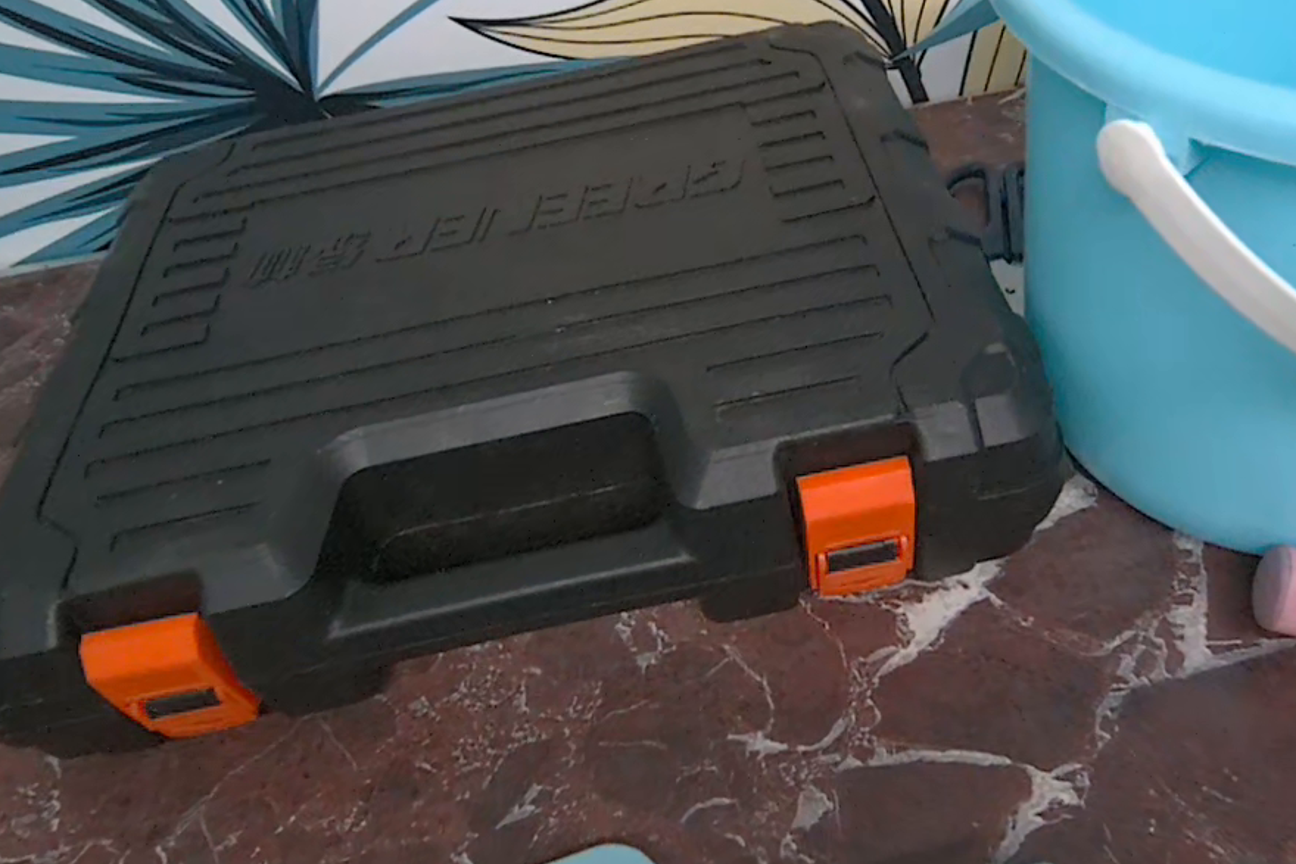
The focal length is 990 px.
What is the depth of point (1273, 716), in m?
0.310
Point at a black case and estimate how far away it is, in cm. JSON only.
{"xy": [476, 353], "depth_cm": 35.6}
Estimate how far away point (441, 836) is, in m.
0.317
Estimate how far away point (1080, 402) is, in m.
0.349
